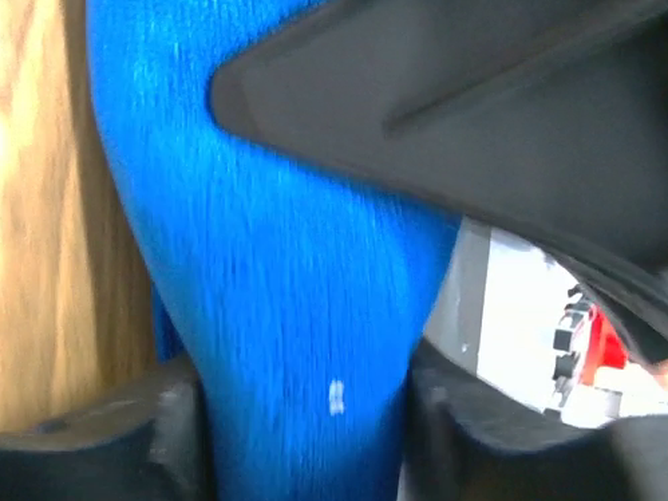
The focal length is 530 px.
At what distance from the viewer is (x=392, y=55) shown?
0.087 meters

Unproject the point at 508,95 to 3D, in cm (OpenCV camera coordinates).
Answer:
(2.8, -2.5, 8.4)

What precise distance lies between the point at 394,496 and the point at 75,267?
0.083 m

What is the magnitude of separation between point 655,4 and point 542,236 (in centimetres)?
3.5

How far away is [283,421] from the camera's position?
97 mm

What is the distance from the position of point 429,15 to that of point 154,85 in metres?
0.048

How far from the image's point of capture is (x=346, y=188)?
96 mm

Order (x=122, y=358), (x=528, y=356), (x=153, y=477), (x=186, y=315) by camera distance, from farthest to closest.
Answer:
(x=528, y=356)
(x=122, y=358)
(x=186, y=315)
(x=153, y=477)

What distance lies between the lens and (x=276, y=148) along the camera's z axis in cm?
9.2

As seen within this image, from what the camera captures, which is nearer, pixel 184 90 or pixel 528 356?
pixel 184 90

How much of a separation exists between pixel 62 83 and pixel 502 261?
1.205ft

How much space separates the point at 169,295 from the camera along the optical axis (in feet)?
0.317

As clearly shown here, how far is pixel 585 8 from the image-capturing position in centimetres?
8.0

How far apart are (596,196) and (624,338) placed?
0.075 meters

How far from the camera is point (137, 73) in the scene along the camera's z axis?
0.298ft

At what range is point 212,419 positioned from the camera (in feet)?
0.340

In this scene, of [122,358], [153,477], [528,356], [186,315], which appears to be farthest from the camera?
[528,356]

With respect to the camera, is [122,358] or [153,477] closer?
[153,477]

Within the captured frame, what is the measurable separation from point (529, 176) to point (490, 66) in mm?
18

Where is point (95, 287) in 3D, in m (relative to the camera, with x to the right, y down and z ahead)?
(-0.051, 0.008, 0.112)

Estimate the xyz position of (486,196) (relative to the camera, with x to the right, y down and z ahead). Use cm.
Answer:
(2.5, -0.9, 8.6)

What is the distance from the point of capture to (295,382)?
97 millimetres

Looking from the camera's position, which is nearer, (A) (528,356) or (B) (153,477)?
(B) (153,477)
